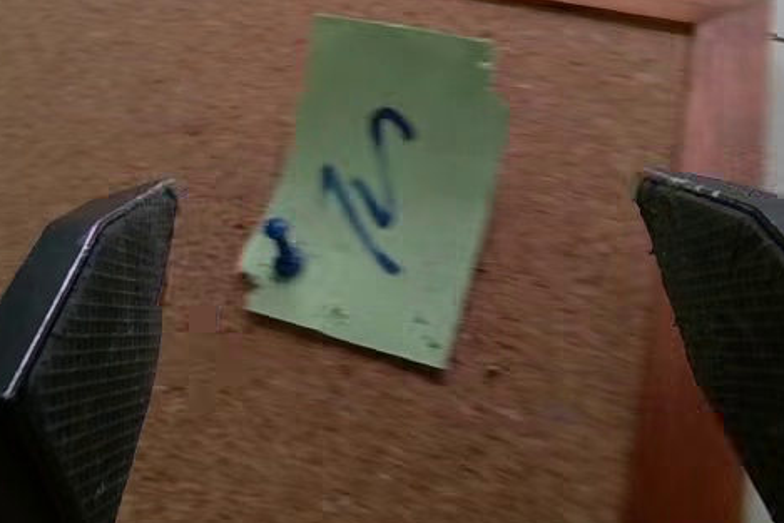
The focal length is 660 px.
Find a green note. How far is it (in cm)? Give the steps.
Location: (385, 192)
Endpoints: (289, 156), (489, 212)
Size in pixels = √((489 - 289)² + (212 - 156)²) = 208 px
Real size ≈ 5.0 cm
Depth = focal length × real size / size in pixels = 660 × 5.0 / 208 = 15.9 cm
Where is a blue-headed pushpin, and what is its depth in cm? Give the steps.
Location: (288, 264)
Endpoints: (277, 218), (292, 278)
Size in pixels = √((292 - 277)² + (278 - 218)²) = 62 px
Real size ≈ 1.4 cm
Depth = focal length × real size / size in pixels = 660 × 1.4 / 62 = 14.9 cm
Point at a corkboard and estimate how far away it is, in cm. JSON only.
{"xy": [12, 72], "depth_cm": 19.9}
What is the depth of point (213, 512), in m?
0.12
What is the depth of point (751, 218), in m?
0.08
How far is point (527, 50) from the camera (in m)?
0.18
